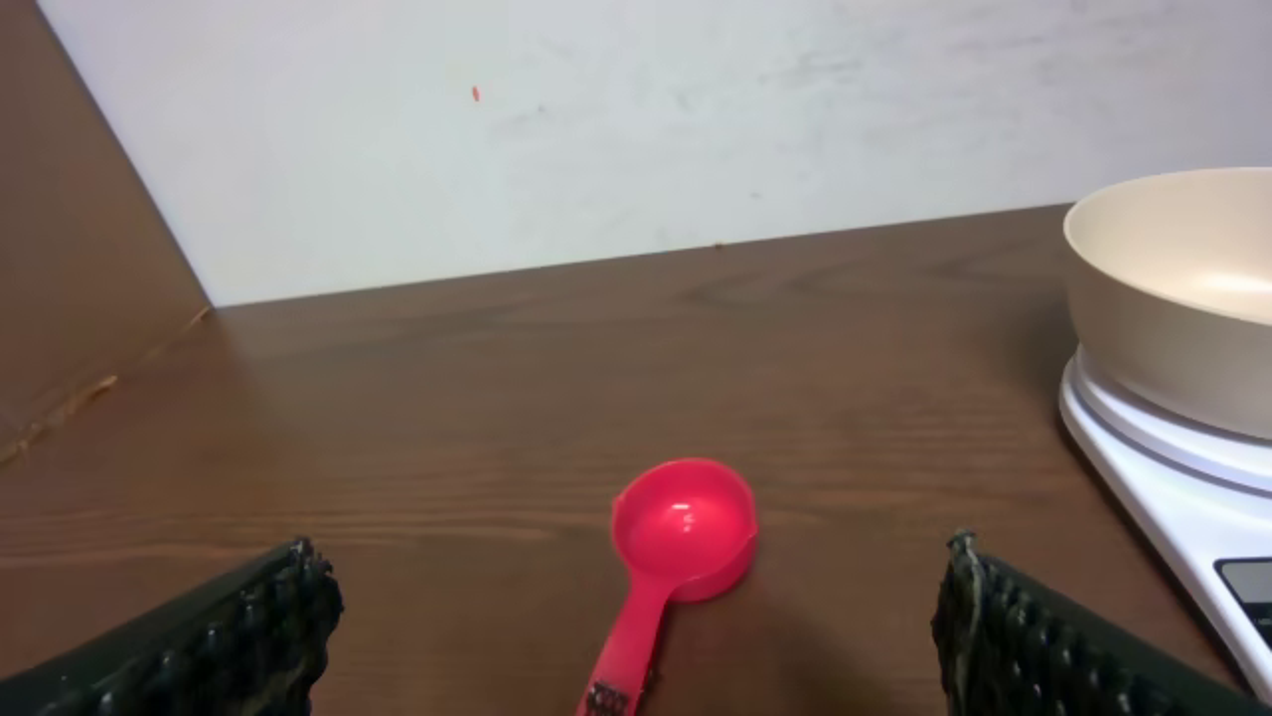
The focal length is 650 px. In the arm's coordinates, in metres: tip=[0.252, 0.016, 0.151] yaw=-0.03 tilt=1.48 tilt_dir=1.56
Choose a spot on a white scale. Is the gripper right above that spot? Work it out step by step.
White scale: pixel (1185, 470)
Spot straight below the gripper: below the image
Offset right in the image: about 0.207 m
Offset up in the image: about 0.140 m
Image right, in the arm's axes = (cos(yaw), sin(yaw)) = (cos(-0.03), sin(-0.03)) = (1.000, -0.030)
Image up, in the arm's axes = (-sin(yaw), cos(yaw)) = (0.030, 1.000)
Move = offset right * image right + offset up * image up = 0.207 * (1.000, -0.030) + 0.140 * (0.030, 1.000) = (0.211, 0.134) m
New position = tip + move = (0.252, 0.016) + (0.211, 0.134) = (0.463, 0.150) m
Length of the move = sqrt(0.211^2 + 0.134^2) = 0.250 m
Lined up (within 0.02 m)? 0.250 >= 0.02, so no
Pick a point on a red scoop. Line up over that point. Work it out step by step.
Red scoop: pixel (686, 506)
Spot straight below the gripper: below the image
Offset right in the image: about -0.002 m
Offset up in the image: about 0.164 m
Image right, in the arm's axes = (cos(yaw), sin(yaw)) = (cos(-0.03), sin(-0.03)) = (1.000, -0.030)
Image up, in the arm's axes = (-sin(yaw), cos(yaw)) = (0.030, 1.000)
Move = offset right * image right + offset up * image up = -0.002 * (1.000, -0.030) + 0.164 * (0.030, 1.000) = (0.003, 0.164) m
New position = tip + move = (0.252, 0.016) + (0.003, 0.164) = (0.255, 0.180) m
Length of the move = sqrt(0.003^2 + 0.164^2) = 0.164 m
Lined up before the move (within 0.02 m)? 0.164 >= 0.02, so no
